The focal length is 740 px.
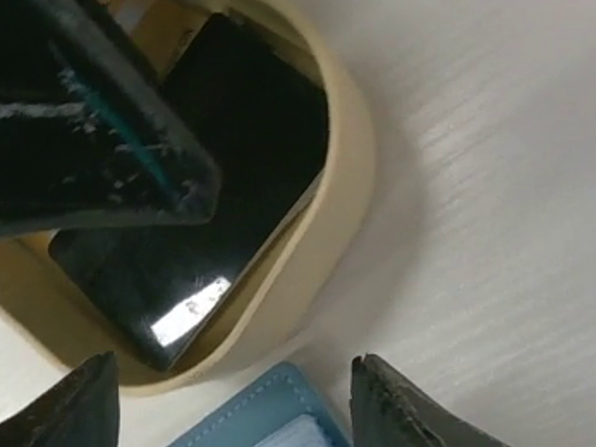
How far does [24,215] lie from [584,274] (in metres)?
0.126

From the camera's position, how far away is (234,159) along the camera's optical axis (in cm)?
20.3

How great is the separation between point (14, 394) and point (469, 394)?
0.469 feet

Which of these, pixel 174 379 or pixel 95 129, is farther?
pixel 174 379

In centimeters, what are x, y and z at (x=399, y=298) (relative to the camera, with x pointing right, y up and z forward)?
(2.6, -1.9, 19.3)

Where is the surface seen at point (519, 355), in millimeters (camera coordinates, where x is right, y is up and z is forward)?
(53, -32, 181)

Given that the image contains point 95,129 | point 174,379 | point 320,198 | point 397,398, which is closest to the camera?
point 397,398

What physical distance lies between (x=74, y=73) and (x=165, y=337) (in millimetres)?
93

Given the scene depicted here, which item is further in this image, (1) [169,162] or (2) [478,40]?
(2) [478,40]

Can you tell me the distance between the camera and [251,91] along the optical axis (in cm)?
20.3

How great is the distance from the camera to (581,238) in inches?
7.07

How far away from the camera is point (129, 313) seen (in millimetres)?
207

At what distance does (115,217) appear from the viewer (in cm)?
14.7

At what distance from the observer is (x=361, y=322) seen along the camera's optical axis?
19.5 cm

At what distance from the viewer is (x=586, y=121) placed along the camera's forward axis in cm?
18.3

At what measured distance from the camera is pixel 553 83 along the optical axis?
186 millimetres

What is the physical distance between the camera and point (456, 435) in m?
0.099

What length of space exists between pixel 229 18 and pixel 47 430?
139 millimetres

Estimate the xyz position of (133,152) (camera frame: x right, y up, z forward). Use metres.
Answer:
(-0.032, 0.013, 0.141)

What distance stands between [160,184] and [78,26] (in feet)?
0.113

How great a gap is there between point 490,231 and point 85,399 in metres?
0.113

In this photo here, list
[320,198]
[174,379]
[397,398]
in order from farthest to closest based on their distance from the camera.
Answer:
[174,379], [320,198], [397,398]

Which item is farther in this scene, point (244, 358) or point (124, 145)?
point (244, 358)
